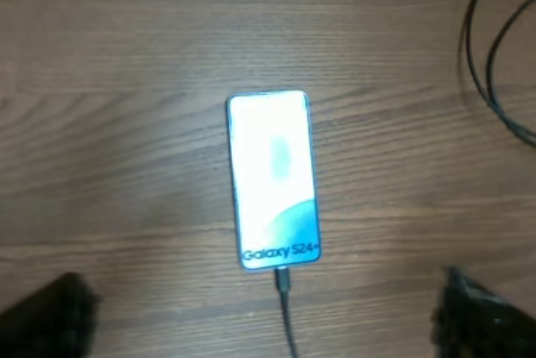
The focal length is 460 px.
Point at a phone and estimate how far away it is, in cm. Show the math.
Position in the image: (270, 125)
Endpoints: (266, 93), (281, 266)
Size in the image = √((281 − 266)² + (266 − 93)²) = 174 px
True size ≈ 15.7 cm
Distance = focal length × true size ÷ size in the image = 460 × 15.7 ÷ 174 = 41.5 cm
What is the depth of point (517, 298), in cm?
47.3
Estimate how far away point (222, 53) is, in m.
0.420
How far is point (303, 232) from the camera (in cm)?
41.6
